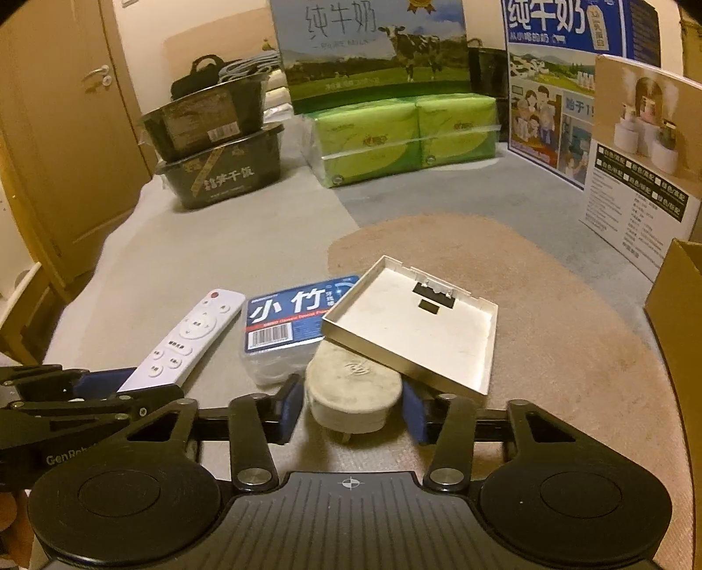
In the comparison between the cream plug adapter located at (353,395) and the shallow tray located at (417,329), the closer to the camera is the cream plug adapter.
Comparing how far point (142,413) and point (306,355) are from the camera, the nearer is point (142,413).
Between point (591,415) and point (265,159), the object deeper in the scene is point (265,159).
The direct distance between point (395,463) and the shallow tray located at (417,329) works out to 7.2 centimeters.
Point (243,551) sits 3.8 centimeters from the camera.
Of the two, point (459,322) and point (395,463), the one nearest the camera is point (395,463).
